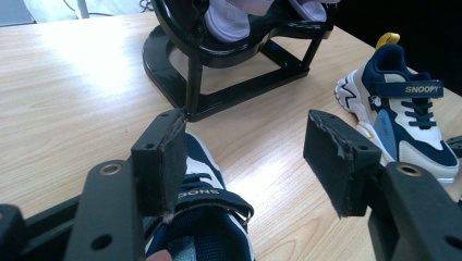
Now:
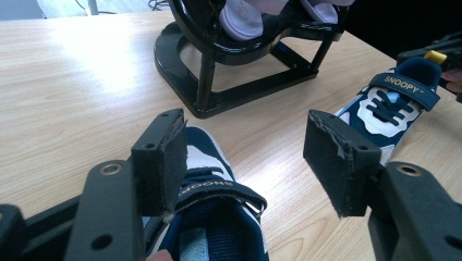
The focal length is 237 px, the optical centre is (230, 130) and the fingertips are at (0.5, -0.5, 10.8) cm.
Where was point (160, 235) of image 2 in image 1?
[148, 243]
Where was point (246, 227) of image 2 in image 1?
[233, 236]
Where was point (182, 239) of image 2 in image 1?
[170, 248]
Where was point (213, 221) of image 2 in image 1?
[200, 229]
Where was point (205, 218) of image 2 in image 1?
[193, 226]
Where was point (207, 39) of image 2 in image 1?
[193, 43]
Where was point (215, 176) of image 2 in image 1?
[203, 183]
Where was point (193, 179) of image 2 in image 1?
[180, 187]
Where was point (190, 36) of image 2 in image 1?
[175, 40]
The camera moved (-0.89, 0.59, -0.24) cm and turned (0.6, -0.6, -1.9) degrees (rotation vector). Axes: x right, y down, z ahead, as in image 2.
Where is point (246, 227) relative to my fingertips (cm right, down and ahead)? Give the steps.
Match in image 1: (233, 236)
Lens distortion: small
Corrected for the turn = (233, 236) rotated by (-0.6, 0.6, 1.9) degrees = (232, 239)
Shift in x = 232 − 246 = -14 px
Pixels from centre = 232 − 230 = 2 px
Depth = (focal length × move right − pixels from centre × move ahead) / shift = (237 × (-0.89) − 2 × (-0.24)) / (-14) = (-210.93 − (-0.48)) / (-14) = -210.45 / (-14) = 15.0 cm
Right of the camera = (x − centre x) × depth / focal length = (246 − 230) × 15.0 / 237 = 1.0 cm
Down from the camera = (y − centre y) × depth / focal length = (227 − 130) × 15.0 / 237 = 6.1 cm
From the fingertips = (right, down, depth) − fingertips = (1.0, 6.1, 15.0) − (0.5, -0.5, 10.8) = (0.5, 6.6, 4.2) cm
Would the fingertips close on that exact spot? no
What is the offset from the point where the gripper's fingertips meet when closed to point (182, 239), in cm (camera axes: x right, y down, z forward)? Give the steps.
Match in image 1: (170, 248)
Lens distortion: small
Corrected for the turn = (170, 248) rotated by (-0.6, 0.6, 1.9) degrees = (168, 249)
Shift in x = 168 − 182 = -14 px
Pixels from centre = 168 − 230 = -62 px
Depth = (focal length × move right − pixels from centre × move ahead) / shift = (237 × (-0.89) − (-62) × (-0.24)) / (-14) = (-210.93 − 14.88) / (-14) = -225.81 / (-14) = 16.1 cm
Right of the camera = (x − centre x) × depth / focal length = (182 − 230) × 16.1 / 237 = -3.3 cm
Down from the camera = (y − centre y) × depth / focal length = (239 − 130) × 16.1 / 237 = 7.4 cm
From the fingertips = (right, down, depth) − fingertips = (-3.3, 7.4, 16.1) − (0.5, -0.5, 10.8) = (-3.8, 7.9, 5.3) cm
Would the fingertips close on that exact spot? no
